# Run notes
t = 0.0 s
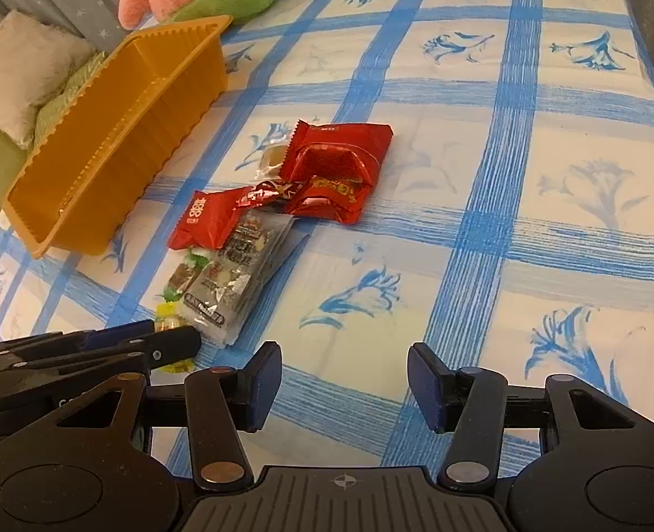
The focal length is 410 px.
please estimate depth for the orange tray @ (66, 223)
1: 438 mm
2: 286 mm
2
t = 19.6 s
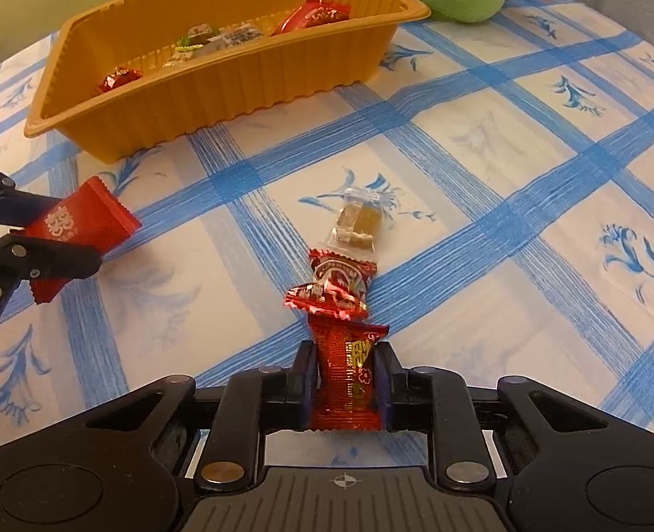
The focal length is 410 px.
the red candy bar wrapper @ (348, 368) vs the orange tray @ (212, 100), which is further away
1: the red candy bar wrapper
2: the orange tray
2
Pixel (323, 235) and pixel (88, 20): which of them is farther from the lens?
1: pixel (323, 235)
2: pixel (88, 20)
2
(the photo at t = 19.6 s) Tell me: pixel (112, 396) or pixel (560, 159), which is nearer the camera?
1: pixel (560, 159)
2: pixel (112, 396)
2
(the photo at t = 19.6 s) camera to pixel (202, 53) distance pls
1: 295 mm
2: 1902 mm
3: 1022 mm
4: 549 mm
1
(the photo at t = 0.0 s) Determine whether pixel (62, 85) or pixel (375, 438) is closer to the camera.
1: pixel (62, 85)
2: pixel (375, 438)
2
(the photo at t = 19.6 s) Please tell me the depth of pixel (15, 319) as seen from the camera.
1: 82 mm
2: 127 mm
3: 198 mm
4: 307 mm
3
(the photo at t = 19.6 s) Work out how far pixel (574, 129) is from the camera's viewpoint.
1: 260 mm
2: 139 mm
1
